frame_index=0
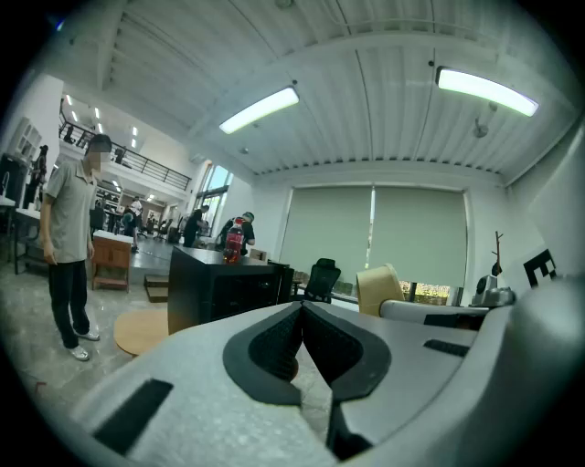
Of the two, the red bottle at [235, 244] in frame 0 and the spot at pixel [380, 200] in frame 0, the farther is the spot at pixel [380, 200] in frame 0.
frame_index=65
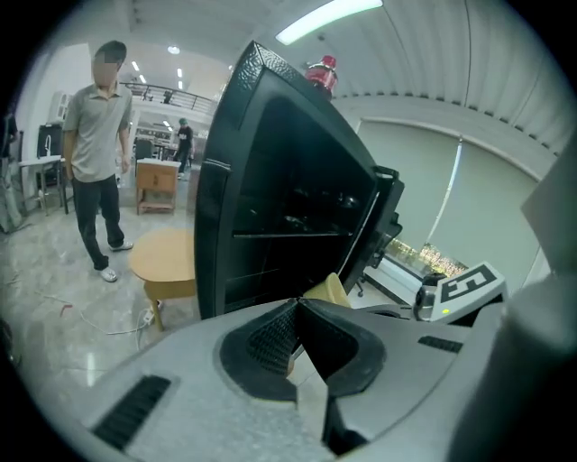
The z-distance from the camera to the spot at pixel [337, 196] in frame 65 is 0.35 m.
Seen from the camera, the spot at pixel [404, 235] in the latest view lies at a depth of 1.65 m.
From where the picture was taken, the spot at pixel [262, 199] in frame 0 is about 3.27 m away.
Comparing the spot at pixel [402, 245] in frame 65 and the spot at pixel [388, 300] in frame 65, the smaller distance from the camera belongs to the spot at pixel [388, 300] in frame 65.
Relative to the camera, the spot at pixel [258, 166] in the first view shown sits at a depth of 3.10 m.
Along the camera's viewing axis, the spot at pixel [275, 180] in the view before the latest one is 3.17 m out.
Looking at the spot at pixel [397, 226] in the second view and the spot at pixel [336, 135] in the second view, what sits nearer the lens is the spot at pixel [336, 135] in the second view.
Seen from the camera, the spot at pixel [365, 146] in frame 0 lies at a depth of 1.87 m.
